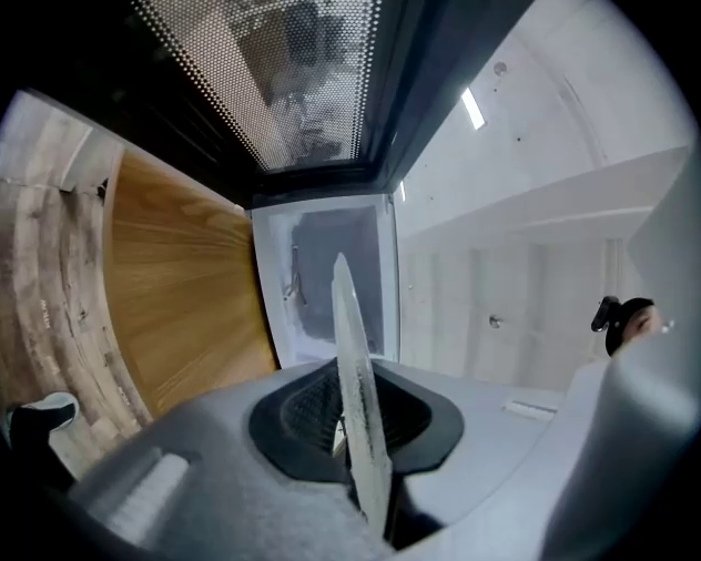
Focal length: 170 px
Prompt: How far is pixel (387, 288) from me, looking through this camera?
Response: 26.8 cm

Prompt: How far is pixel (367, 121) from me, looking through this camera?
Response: 10.2 cm

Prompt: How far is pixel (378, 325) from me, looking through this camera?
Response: 28.8 cm

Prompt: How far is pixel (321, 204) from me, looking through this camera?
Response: 23.1 cm

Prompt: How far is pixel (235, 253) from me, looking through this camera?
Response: 21.6 cm

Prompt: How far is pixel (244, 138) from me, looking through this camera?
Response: 9.9 cm

